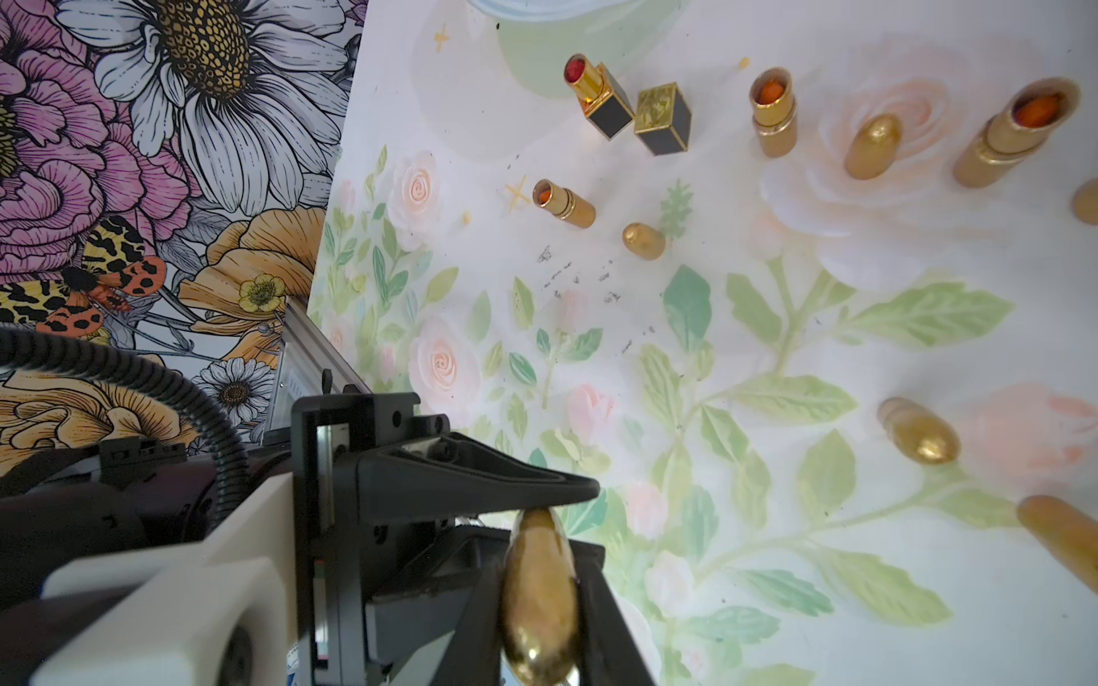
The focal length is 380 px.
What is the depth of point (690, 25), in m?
0.250
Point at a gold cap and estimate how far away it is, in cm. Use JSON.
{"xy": [871, 155], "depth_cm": 18.2}
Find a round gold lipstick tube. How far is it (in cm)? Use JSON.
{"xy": [566, 206], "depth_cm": 26.4}
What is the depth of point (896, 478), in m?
0.202
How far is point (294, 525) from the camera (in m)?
0.131
